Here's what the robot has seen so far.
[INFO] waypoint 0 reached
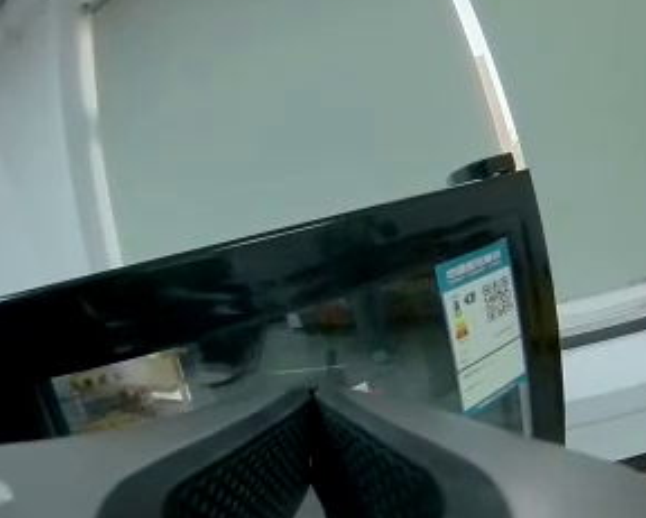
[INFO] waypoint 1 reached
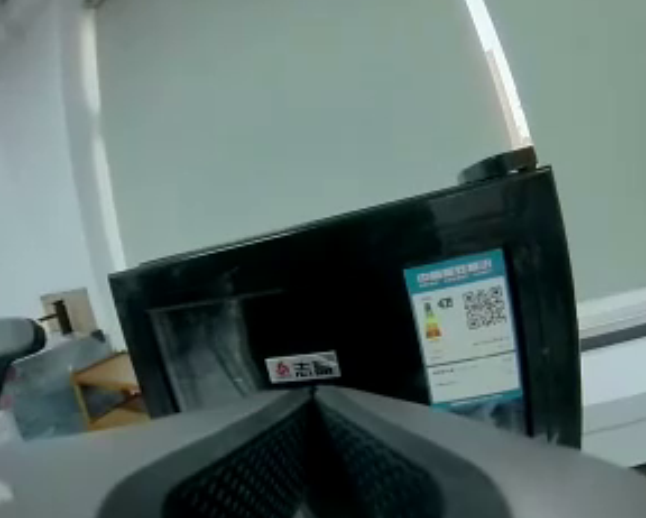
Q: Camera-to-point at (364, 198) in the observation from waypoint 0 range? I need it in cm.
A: approximately 108 centimetres
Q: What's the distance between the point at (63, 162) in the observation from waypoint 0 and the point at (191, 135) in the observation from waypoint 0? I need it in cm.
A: approximately 67 centimetres
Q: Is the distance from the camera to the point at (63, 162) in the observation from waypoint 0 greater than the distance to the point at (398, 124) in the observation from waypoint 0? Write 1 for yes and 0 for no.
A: 1
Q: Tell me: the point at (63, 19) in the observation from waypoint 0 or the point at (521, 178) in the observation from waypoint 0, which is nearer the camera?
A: the point at (521, 178) in the observation from waypoint 0
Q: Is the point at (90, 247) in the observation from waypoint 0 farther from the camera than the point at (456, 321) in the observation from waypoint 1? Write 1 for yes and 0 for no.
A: 1
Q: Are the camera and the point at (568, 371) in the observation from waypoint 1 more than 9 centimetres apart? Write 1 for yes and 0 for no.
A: 1
